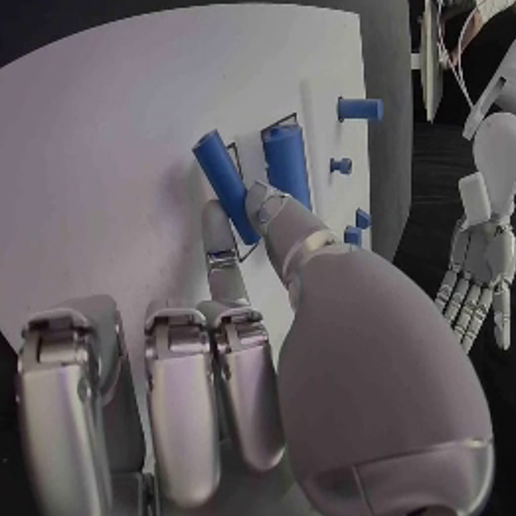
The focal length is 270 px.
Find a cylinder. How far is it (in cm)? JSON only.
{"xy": [285, 153], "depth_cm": 15.4}
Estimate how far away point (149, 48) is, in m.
0.099
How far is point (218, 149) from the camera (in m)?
0.117
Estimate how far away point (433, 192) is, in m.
1.553
